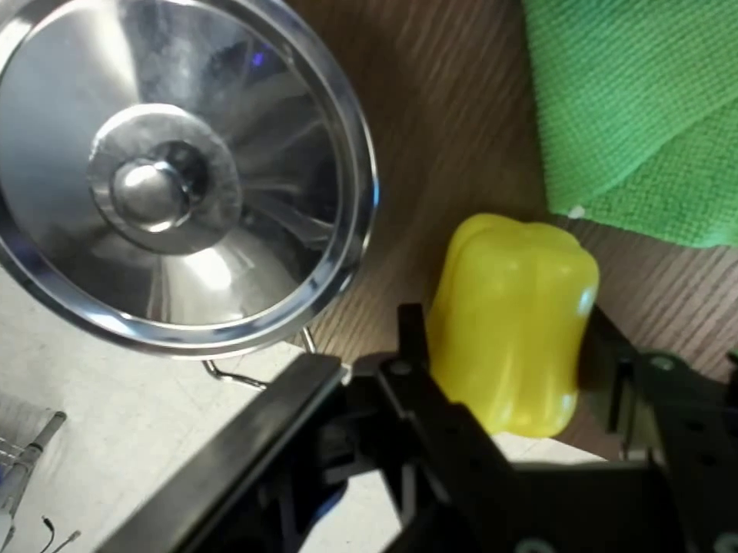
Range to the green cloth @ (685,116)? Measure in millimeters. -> 132 mm
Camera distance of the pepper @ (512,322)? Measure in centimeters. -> 14.1 cm
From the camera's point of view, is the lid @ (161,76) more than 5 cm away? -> yes
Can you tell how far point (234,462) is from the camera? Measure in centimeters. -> 9.5 cm
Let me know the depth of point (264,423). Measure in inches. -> 4.2 in
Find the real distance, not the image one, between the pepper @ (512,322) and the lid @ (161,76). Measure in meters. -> 0.098 m
